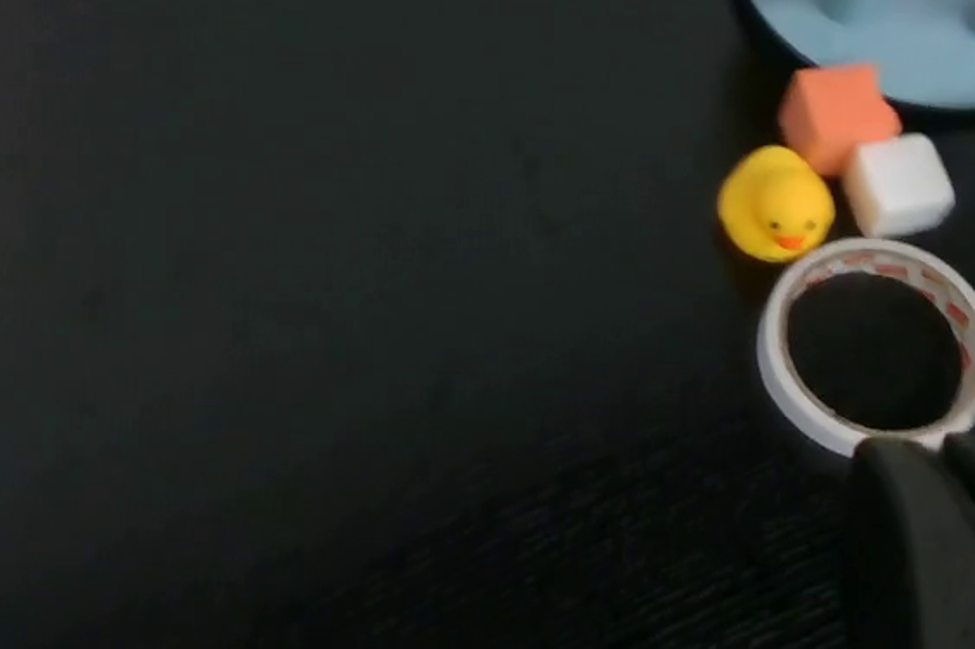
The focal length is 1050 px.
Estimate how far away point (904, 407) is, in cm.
44.5
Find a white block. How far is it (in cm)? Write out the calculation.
Location: (897, 186)
Endpoints: (887, 141), (908, 232)
Apparent size = sqrt((908 - 887)**2 + (232 - 141)**2) = 93 px
Real size ~ 4.2 cm
Distance = focal length * real size / apparent size = 1050 * 4.2 / 93 = 47.4 cm
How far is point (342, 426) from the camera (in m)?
0.437
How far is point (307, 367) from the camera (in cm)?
44.9
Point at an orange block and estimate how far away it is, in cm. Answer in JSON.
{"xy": [835, 111], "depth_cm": 47.7}
